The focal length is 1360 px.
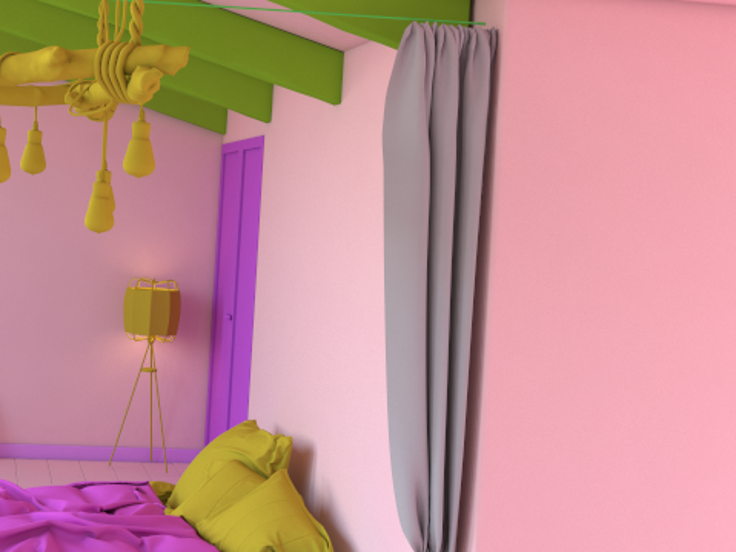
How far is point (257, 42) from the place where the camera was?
7.20 meters

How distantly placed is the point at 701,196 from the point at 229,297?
5.52 metres

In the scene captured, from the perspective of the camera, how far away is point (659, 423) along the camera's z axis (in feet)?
17.6

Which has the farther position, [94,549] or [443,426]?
[94,549]

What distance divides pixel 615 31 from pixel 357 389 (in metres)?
2.36

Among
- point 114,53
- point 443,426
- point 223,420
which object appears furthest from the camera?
point 223,420

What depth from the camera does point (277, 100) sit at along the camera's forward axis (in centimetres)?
894

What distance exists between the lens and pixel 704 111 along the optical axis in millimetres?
5332

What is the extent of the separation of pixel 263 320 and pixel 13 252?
2.59 metres

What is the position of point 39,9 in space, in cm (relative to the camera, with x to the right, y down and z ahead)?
(-213, -173, 863)

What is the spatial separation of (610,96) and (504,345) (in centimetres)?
102

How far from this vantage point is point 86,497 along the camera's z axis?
303 inches

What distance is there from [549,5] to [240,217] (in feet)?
17.0

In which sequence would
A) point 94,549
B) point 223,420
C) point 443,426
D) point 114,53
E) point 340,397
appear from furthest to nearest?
1. point 223,420
2. point 340,397
3. point 94,549
4. point 443,426
5. point 114,53

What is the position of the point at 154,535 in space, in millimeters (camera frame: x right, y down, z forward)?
(-1059, 1288, 6746)

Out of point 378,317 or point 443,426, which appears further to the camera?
point 378,317

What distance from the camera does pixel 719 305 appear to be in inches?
212

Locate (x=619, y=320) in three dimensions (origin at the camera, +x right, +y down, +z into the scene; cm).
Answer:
(94, 16, 529)

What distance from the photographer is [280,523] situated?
6753 millimetres

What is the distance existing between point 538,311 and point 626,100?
859mm

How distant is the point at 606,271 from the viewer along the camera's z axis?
526 centimetres

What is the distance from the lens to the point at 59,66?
3.97 metres

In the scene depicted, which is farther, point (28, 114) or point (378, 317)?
point (28, 114)
